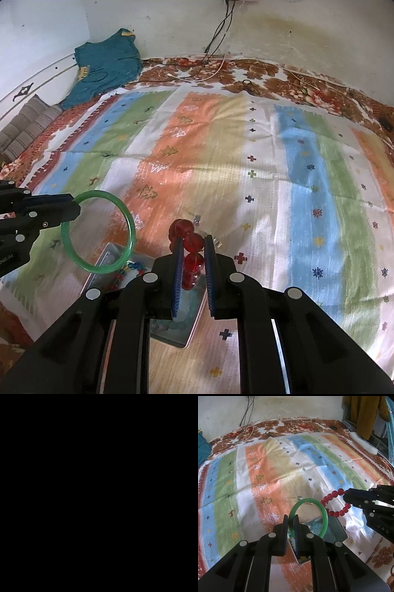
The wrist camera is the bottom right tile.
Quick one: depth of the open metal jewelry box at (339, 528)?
0.216 m

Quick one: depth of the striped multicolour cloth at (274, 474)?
0.378 m

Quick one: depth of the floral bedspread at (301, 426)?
0.734 m

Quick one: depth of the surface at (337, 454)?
0.535 m

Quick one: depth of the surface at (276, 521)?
0.272 m

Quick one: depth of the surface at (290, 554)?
0.216 m

